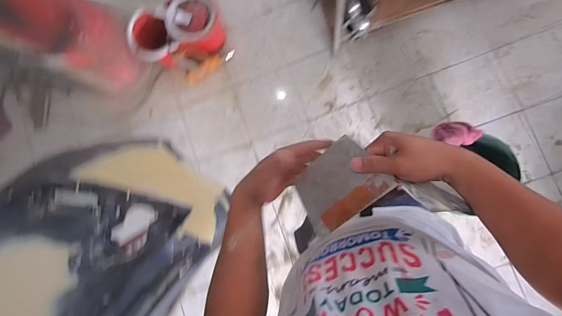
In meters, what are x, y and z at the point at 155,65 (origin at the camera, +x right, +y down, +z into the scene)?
(-0.614, -0.455, 1.498)

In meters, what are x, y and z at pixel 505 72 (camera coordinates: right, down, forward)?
(0.997, -0.379, 1.354)

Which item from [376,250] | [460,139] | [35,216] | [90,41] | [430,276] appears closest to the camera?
[430,276]

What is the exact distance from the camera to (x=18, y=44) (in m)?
1.006

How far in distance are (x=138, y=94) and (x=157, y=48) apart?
0.897 ft

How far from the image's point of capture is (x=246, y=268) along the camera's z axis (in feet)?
1.498

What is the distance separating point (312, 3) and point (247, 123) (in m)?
0.623

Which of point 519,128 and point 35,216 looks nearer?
point 35,216

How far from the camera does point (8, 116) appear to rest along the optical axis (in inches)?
63.57

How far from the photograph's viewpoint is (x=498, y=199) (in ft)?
1.194

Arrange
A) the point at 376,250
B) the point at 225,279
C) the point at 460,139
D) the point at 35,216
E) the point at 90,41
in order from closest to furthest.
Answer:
the point at 376,250, the point at 225,279, the point at 35,216, the point at 460,139, the point at 90,41

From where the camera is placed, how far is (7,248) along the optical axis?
563mm

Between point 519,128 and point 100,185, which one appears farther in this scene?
point 519,128

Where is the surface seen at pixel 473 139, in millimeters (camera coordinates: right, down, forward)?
(663, -65, 1051)

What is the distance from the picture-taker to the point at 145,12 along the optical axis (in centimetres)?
131.4

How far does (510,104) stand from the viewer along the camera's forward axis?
1332 millimetres

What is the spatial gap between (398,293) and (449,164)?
16.5cm

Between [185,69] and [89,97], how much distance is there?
0.551 metres

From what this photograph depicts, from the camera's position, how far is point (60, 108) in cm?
155.7

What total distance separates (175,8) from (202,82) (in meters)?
0.339

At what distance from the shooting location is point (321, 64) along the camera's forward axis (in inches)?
57.43

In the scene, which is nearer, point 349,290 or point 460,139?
point 349,290

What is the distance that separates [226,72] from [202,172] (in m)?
0.510
